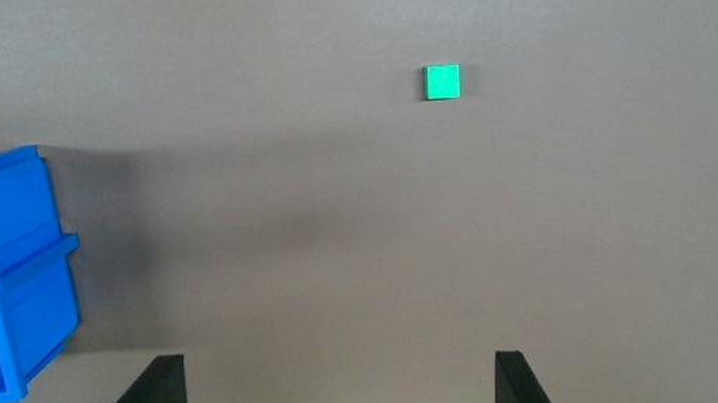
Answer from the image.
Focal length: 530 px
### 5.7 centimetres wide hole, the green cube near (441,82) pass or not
Yes

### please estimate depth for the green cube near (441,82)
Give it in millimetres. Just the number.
582

